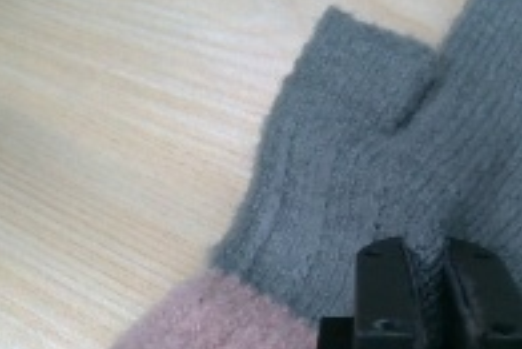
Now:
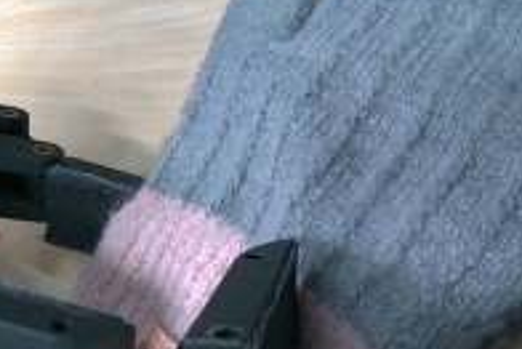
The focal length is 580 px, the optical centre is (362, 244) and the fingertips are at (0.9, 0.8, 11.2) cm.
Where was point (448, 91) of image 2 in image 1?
out of view
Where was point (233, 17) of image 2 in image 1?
[315, 72]
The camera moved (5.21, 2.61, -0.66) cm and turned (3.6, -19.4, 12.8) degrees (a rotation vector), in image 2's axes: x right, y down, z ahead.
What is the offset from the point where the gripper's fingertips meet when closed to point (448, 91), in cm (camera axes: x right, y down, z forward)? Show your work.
Same point in image 1: out of view, so can't triangulate
Depth by eye ≈ 10.0 cm
Right of the camera = (x − centre x) × depth ÷ focal length = (448 − 362) × 10.0 ÷ 580 = 1.5 cm
Down from the camera = (y − centre y) × depth ÷ focal length = (91 − 244) × 10.0 ÷ 580 = -2.6 cm
Offset = (right, down, depth) − fingertips = (1.5, -2.6, 10.0) − (0.9, 0.8, 11.2) = (0.6, -3.4, -1.2) cm
Between the fingers? no
